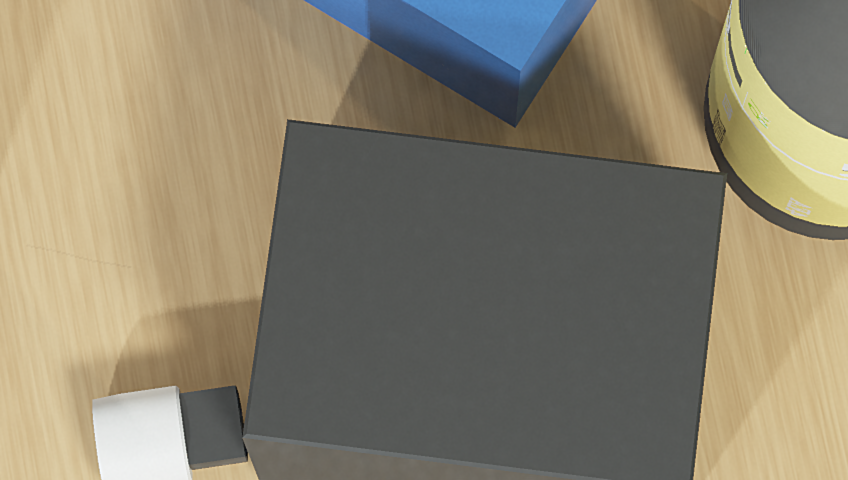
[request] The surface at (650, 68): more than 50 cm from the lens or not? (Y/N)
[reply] Y
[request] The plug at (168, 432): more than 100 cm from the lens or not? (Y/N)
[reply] N
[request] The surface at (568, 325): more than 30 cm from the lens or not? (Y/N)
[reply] Y
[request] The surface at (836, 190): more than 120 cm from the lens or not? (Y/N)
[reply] N
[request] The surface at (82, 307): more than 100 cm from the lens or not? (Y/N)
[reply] N
